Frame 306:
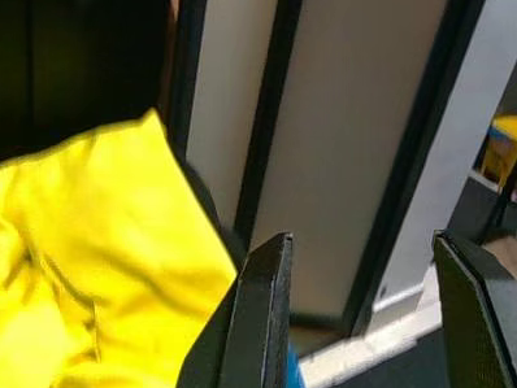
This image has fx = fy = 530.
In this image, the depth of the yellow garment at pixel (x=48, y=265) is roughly 11.0 inches.
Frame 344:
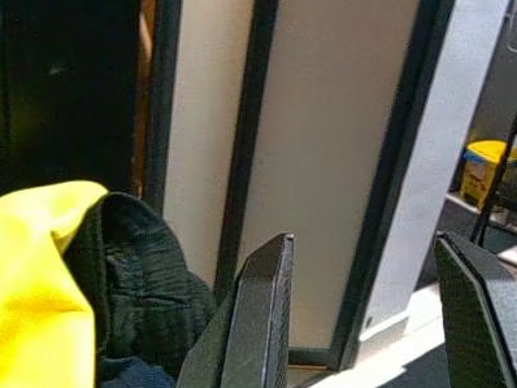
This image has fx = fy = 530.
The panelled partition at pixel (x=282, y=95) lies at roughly 36.7 inches from the camera.
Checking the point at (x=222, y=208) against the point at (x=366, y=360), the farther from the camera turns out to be the point at (x=366, y=360).
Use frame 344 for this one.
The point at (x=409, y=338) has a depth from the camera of 52.1 inches.
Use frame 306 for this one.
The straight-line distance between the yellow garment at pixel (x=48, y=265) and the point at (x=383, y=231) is 35.8 inches.
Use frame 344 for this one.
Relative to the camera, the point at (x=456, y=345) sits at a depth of 3.6 inches.
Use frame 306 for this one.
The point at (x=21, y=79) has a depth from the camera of 13.5 inches.
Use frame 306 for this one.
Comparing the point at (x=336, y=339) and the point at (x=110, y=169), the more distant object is the point at (x=336, y=339).
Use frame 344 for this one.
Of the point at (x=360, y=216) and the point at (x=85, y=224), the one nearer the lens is the point at (x=85, y=224).
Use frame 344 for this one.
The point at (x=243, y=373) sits 2.8 inches from the camera.
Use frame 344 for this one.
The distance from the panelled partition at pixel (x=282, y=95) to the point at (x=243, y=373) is 34.8 inches.
